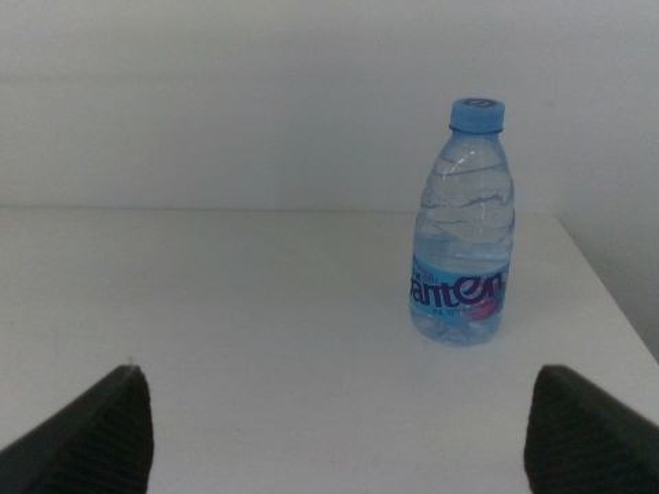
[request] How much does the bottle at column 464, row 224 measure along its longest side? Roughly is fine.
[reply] Approximately 17 cm.
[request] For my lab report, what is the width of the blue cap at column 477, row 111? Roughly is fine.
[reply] 3 cm, roughly.
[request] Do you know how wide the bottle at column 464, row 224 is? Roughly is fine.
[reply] It measures about 6 cm.
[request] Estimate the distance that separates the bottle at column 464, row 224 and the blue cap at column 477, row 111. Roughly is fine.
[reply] Around 7 cm, point to point.
